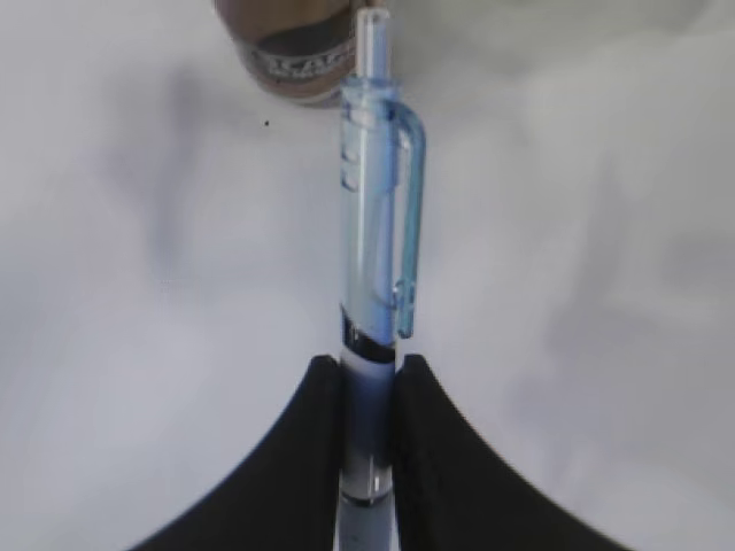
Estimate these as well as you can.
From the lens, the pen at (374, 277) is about 10 centimetres away.
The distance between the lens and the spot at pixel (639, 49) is 27 centimetres.
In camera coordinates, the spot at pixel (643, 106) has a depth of 27 centimetres.
